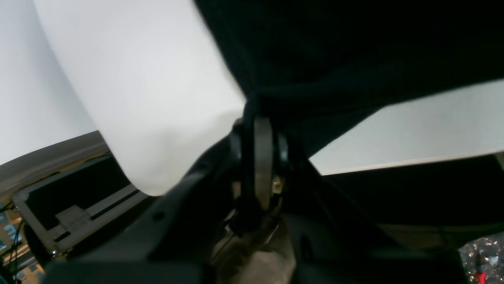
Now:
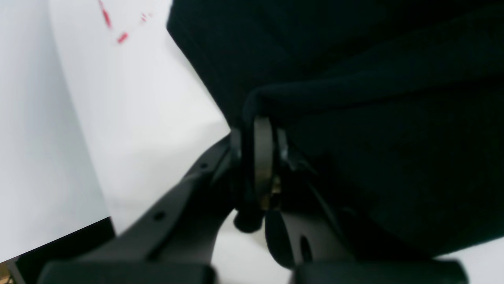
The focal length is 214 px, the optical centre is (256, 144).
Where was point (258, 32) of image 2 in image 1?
out of view
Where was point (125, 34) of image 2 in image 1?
out of view
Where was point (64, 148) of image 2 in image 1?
[31, 44]
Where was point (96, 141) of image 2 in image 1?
[51, 12]
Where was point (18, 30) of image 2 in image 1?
out of view
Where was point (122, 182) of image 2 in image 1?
[85, 52]
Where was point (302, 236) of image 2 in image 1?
on the gripper
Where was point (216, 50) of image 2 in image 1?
out of view
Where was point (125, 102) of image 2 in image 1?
out of view
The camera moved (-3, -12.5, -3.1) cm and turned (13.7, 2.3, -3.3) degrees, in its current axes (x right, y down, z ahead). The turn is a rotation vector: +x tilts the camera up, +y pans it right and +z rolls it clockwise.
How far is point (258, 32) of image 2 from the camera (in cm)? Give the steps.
Match in image 1: out of view, so can't triangulate
Depth by eye ≈ 16.1 cm
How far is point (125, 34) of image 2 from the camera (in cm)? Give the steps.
Match in image 1: out of view, so can't triangulate
Depth by eye ≈ 26.8 cm
